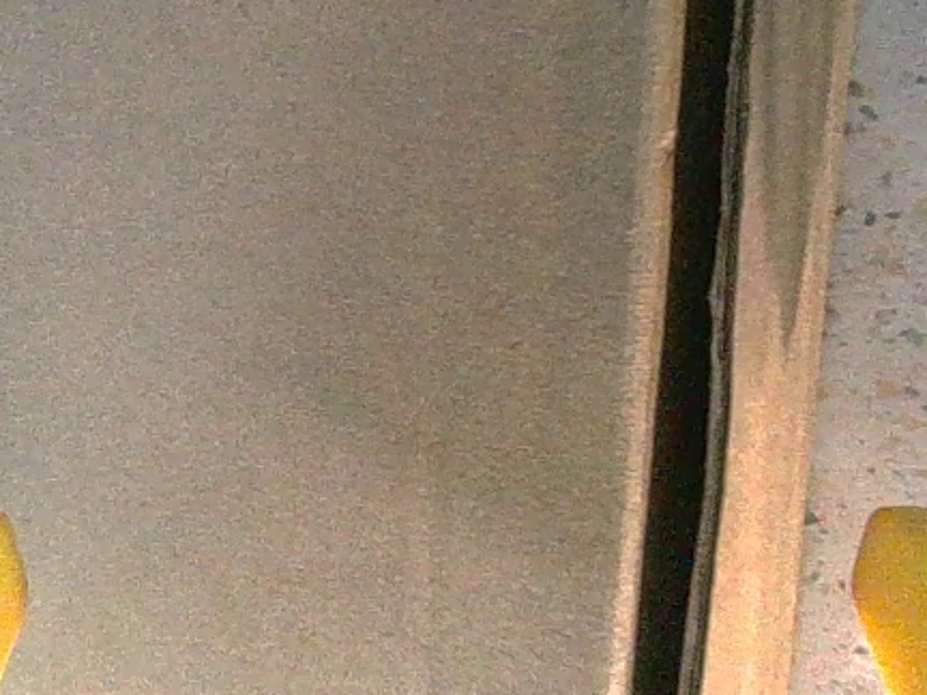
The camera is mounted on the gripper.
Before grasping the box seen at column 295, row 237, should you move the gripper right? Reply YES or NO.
NO

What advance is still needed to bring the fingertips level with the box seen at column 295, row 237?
2.0 inches

